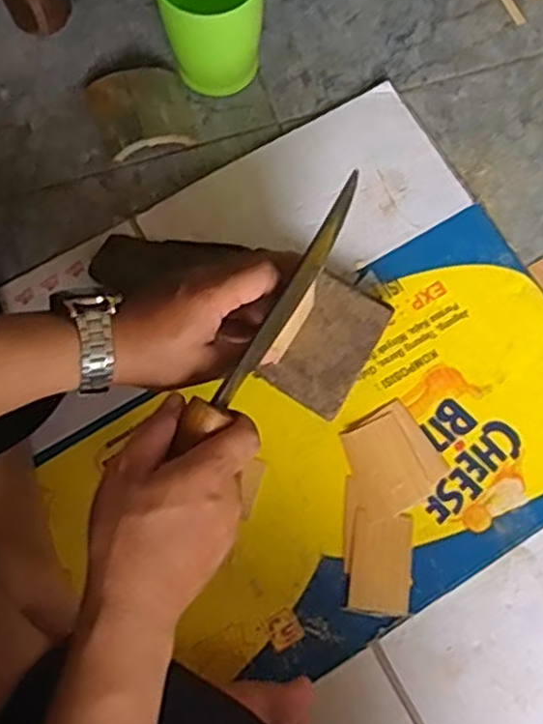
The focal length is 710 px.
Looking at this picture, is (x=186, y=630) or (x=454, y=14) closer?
(x=186, y=630)

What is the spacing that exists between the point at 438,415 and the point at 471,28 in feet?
1.265

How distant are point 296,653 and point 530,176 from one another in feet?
1.506

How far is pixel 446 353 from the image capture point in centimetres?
61.3

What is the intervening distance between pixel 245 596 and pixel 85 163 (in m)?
0.397

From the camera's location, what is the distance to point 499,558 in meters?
0.585

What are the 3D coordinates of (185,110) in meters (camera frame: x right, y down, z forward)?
(-0.080, -0.234, 0.639)

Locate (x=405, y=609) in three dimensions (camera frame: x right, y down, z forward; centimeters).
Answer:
(10.3, 18.9, 57.3)

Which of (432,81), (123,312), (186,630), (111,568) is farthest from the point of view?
(432,81)

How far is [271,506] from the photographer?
0.586 metres

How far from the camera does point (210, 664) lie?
22.26 inches

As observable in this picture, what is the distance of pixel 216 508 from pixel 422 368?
25.3cm

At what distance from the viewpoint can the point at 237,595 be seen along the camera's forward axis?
22.68 inches

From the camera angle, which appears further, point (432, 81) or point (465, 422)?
point (432, 81)

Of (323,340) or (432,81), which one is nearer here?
(323,340)

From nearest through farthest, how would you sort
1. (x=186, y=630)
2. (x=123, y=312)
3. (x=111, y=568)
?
1. (x=111, y=568)
2. (x=123, y=312)
3. (x=186, y=630)

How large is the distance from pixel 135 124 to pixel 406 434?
36.2 centimetres

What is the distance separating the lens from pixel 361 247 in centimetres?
62.3

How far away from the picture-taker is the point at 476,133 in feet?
2.140

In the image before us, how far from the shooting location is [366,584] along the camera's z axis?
1.888 ft

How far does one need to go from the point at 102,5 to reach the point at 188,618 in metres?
0.562

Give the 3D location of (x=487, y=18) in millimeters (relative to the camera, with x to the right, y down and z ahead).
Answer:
(216, -342, 676)

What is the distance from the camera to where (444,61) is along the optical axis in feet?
2.186
